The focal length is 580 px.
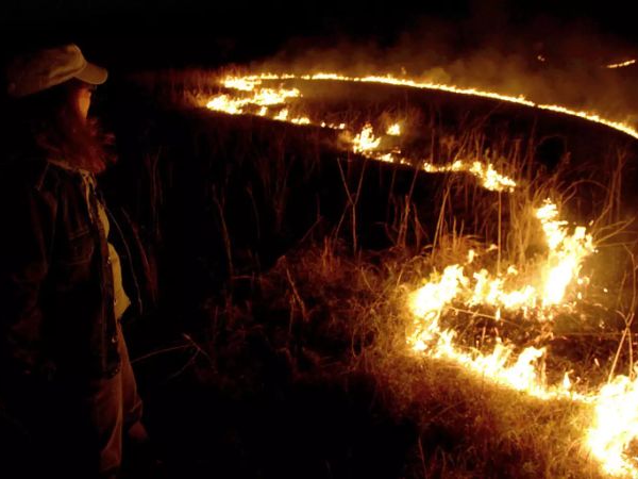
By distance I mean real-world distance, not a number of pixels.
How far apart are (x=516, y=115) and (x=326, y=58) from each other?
20.4ft

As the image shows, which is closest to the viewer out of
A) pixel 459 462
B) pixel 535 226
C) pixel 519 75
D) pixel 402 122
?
pixel 459 462

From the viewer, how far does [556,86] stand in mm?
10707

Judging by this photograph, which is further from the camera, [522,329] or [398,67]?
[398,67]

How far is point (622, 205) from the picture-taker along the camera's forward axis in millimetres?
5968

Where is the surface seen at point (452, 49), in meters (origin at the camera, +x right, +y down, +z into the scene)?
(3.65, -5.19, 15.61)

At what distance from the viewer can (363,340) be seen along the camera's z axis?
3.74 metres

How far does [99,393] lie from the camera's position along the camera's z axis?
2535mm

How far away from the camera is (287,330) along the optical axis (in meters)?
4.01

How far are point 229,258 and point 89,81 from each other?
231 cm

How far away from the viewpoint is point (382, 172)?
6.51 metres

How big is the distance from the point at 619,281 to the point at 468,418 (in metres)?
2.22

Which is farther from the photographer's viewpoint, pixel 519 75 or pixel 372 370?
pixel 519 75

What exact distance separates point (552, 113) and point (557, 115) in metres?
0.10

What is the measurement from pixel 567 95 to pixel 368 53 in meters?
5.86

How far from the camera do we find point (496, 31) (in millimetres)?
16006

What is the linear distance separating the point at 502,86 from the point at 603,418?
912 centimetres

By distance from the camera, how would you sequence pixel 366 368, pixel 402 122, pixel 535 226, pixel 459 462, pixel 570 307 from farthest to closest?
pixel 402 122, pixel 535 226, pixel 570 307, pixel 366 368, pixel 459 462

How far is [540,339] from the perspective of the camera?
12.5 feet

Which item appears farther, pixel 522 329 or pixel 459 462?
pixel 522 329

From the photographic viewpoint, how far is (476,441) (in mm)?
3098

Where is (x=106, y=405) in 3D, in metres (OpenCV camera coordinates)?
(-0.94, 0.73, 2.59)

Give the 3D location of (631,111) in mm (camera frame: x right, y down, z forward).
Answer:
(5099, -2093, 9231)
